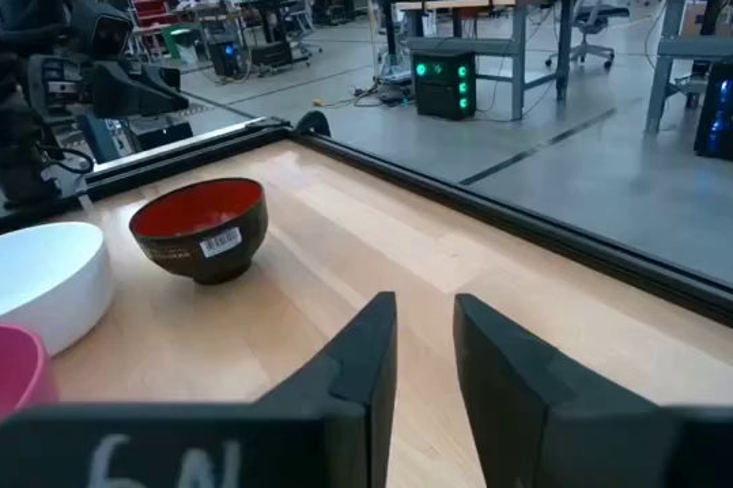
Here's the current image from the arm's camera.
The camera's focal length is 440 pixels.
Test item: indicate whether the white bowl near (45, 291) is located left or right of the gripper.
left
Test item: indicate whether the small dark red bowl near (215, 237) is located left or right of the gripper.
left
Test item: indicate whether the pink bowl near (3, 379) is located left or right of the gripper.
left
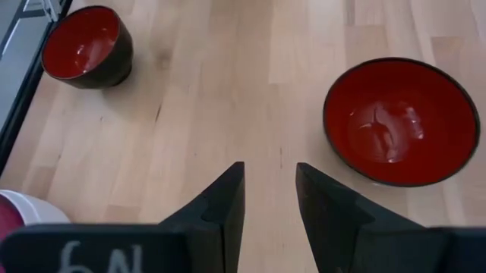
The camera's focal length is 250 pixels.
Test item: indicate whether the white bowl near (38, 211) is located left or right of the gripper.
left
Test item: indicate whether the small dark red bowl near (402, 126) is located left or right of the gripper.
right
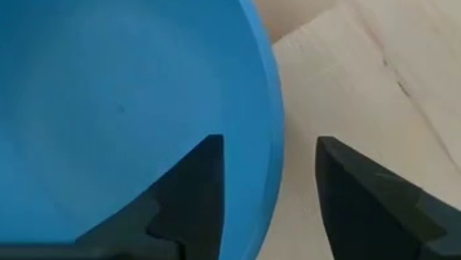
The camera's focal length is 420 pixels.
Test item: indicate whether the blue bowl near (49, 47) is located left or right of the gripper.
left
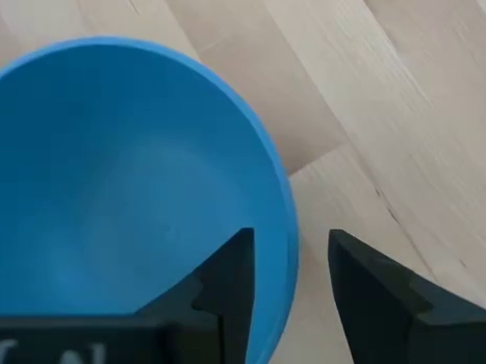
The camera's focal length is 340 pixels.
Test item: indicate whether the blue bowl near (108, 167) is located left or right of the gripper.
left
